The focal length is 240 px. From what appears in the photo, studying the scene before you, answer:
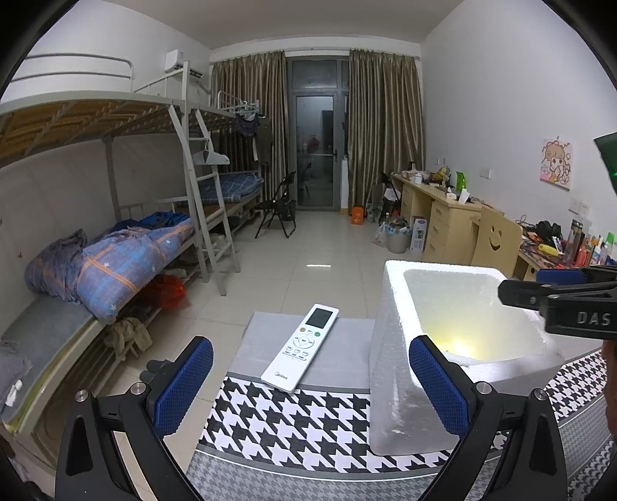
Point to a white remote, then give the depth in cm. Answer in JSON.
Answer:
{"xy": [301, 347], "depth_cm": 34.0}

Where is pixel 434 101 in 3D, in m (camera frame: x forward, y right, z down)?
(2.354, 1.728, -2.324)

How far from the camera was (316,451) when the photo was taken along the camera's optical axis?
0.212 m

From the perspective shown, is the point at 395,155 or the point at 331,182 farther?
the point at 331,182

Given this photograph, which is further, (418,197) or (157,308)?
(418,197)

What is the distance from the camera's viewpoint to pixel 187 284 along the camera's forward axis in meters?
1.881

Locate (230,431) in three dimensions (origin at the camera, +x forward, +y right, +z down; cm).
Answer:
(23.0, -9.8, 20.0)

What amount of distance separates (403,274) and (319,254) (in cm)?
216.7

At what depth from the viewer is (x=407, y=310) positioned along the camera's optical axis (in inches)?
7.65

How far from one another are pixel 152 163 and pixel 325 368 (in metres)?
2.842

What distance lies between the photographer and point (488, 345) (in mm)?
235

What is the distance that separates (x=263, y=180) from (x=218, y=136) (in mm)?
1111

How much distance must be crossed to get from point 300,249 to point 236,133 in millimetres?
2248

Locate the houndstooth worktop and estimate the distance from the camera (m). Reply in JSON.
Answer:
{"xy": [293, 428], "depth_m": 0.241}

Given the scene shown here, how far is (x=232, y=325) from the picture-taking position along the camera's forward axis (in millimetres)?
1470

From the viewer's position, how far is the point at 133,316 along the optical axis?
121.0 cm

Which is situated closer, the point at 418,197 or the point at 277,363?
the point at 277,363

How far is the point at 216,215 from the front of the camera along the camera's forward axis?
1.722 m

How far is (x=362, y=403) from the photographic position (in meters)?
0.271
